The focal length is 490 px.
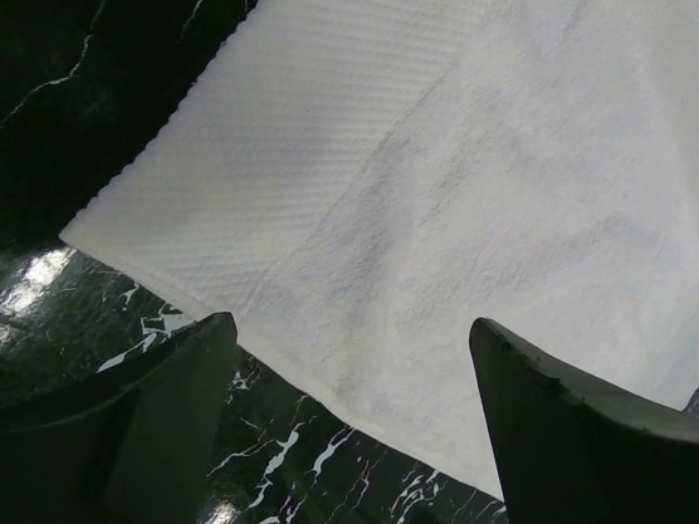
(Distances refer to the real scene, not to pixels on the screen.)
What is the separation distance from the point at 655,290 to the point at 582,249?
164mm

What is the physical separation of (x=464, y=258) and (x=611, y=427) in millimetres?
222

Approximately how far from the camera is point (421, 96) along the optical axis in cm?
21.4

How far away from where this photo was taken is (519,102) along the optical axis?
0.249 meters

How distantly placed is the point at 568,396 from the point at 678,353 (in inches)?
23.79

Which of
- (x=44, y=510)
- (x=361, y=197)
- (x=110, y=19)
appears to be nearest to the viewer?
(x=44, y=510)

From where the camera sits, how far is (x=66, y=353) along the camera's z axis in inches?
7.23

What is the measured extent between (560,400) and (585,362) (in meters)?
0.400

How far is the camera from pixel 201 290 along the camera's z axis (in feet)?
0.652

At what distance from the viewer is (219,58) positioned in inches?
6.63

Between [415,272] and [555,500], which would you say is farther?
[415,272]

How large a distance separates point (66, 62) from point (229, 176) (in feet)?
0.206

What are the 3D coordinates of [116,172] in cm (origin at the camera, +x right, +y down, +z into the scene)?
(-7.9, -3.0, 16.7)

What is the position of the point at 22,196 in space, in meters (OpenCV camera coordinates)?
(-0.103, -0.021, 0.155)

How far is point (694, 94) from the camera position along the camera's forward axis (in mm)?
336

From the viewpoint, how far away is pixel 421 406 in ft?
1.065

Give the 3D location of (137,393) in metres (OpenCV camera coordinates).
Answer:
(-0.036, 0.023, 0.084)

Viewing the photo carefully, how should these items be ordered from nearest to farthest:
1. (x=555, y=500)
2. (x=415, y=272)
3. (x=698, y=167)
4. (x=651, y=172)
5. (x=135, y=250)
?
(x=555, y=500)
(x=135, y=250)
(x=415, y=272)
(x=651, y=172)
(x=698, y=167)

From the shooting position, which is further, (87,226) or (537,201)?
(537,201)

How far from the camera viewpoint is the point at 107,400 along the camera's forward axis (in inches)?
3.11

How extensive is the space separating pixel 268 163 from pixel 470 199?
0.392 feet

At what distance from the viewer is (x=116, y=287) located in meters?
0.184

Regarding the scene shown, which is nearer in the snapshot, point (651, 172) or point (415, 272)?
point (415, 272)
